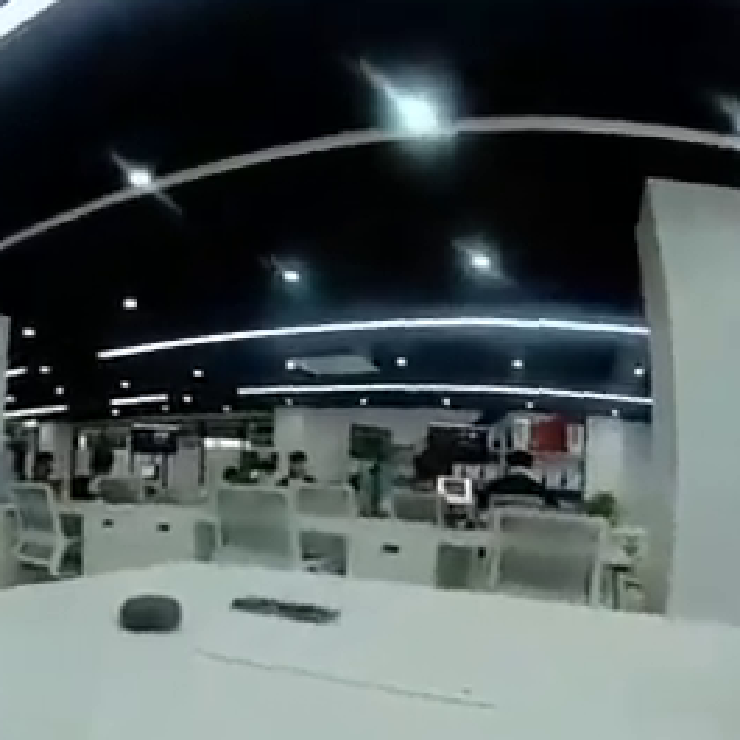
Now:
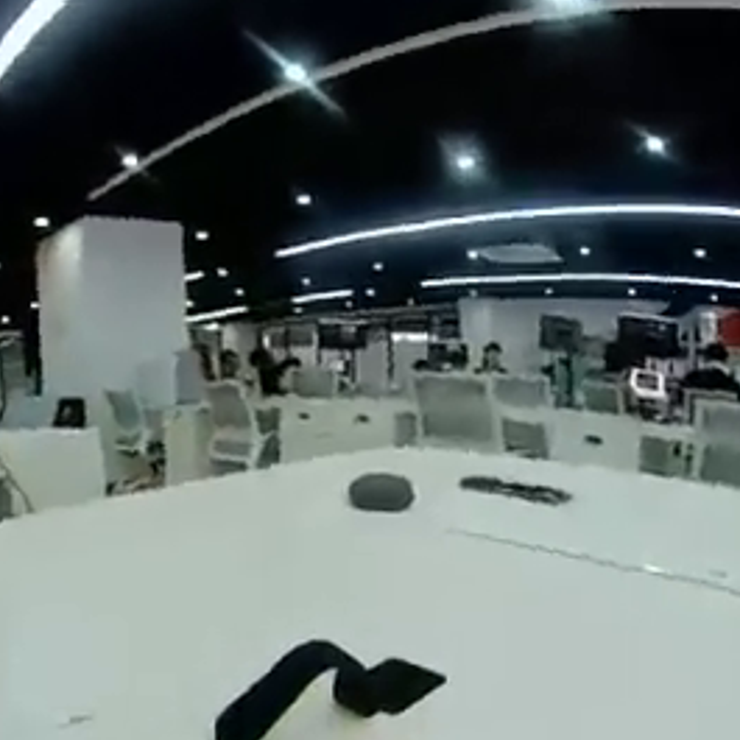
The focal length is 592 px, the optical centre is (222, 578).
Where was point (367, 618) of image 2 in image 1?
[106, 735]
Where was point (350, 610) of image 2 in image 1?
[92, 726]
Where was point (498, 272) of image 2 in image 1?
[315, 382]
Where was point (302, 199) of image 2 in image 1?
[129, 303]
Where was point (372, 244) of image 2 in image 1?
[194, 351]
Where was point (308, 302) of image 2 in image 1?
[126, 405]
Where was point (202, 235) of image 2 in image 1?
[29, 332]
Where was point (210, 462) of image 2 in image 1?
[15, 563]
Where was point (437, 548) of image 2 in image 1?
[186, 671]
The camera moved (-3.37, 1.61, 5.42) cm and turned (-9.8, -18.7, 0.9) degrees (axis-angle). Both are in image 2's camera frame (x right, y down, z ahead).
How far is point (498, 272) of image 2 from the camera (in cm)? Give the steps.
Match in image 1: (315, 382)
Lens distortion: too large to triangulate
Estimated depth ≈ 486.3 cm
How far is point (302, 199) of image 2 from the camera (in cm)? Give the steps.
Match in image 1: (129, 303)
Lens distortion: too large to triangulate
Estimated depth ≈ 442.1 cm
